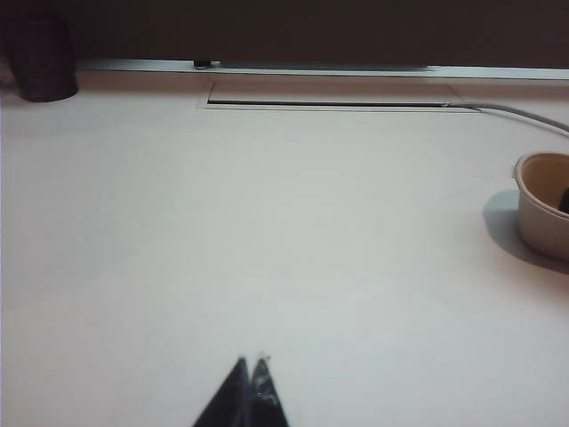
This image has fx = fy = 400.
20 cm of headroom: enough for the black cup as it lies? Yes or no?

Yes.

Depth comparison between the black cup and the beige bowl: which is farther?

The black cup is the more distant one.

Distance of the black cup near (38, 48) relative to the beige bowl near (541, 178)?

Looks like 57.8 cm.

